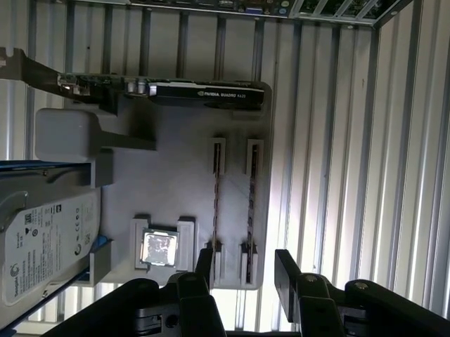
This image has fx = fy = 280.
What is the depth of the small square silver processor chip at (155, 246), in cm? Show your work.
Actual span: about 3.6 cm
Endpoints: (141, 245), (177, 249)
Span in the image = sqrt((177 - 141)^2 + (249 - 245)^2) = 36 px
Depth = focal length * actual span / span in the image = 280 * 3.6 / 36 = 28.0 cm
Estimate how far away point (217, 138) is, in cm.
27.2
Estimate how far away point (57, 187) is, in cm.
21.6
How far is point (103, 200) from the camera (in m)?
0.29
